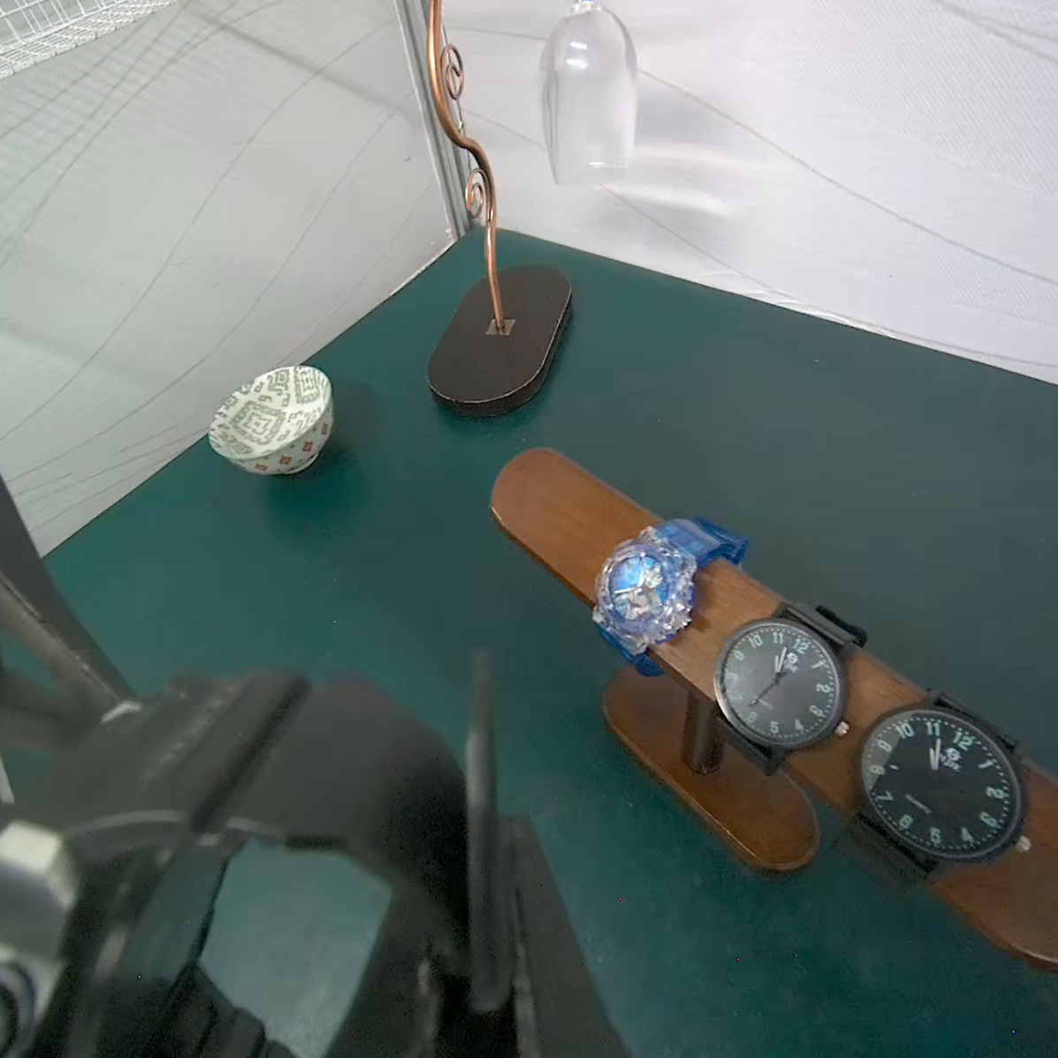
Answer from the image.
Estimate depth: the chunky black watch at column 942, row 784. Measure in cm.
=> roughly 17.2 centimeters
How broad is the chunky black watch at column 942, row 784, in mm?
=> roughly 47 millimeters
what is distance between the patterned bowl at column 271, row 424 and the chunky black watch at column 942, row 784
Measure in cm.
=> roughly 54.8 centimeters
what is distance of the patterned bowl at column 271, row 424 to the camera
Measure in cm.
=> roughly 58.4 centimeters
